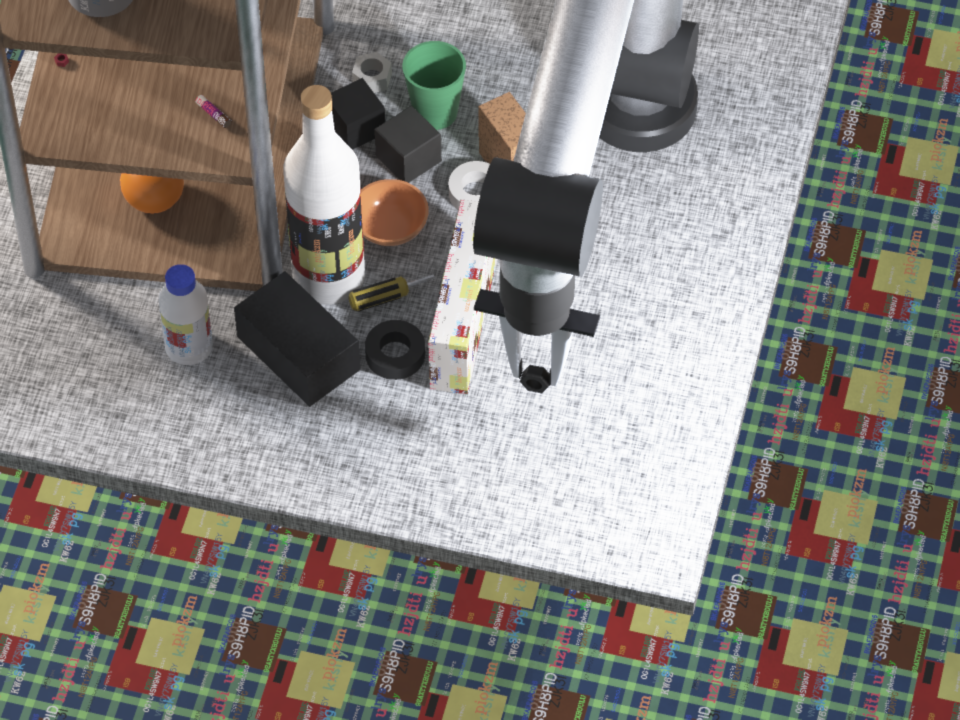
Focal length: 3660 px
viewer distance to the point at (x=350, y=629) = 4.63 m
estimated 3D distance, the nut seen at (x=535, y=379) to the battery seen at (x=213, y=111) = 0.43 m
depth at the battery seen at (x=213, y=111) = 3.69 m
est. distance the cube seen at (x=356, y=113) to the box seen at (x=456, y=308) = 0.30 m
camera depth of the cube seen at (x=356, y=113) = 3.89 m
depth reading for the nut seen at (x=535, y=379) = 3.58 m
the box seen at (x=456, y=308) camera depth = 3.70 m
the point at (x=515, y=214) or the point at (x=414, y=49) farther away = The point at (x=414, y=49)
